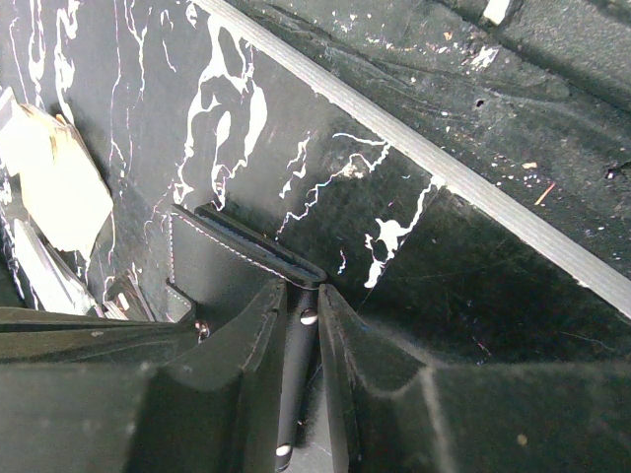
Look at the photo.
Q1. How far off is point (x=143, y=332) from whoever took this picture? A rough figure will do. Use a full sentence.
A1. The distance between the lens and point (x=143, y=332) is 160 mm.

Q2. Verify: point (x=435, y=138) has smaller depth from the camera than point (x=222, y=311). Answer yes or no.
A2. yes

Q3. between point (x=71, y=112) and point (x=526, y=56) which is further from camera
Use a full sentence.
A3. Measured from the camera, the farther of point (x=71, y=112) and point (x=526, y=56) is point (x=71, y=112).

